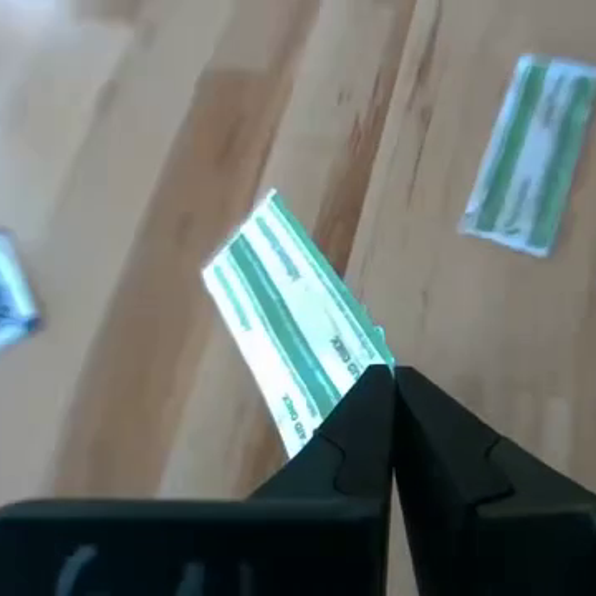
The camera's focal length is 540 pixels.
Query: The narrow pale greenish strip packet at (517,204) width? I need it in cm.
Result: ~3.5 cm
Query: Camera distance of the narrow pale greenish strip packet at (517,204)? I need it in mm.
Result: ~207 mm
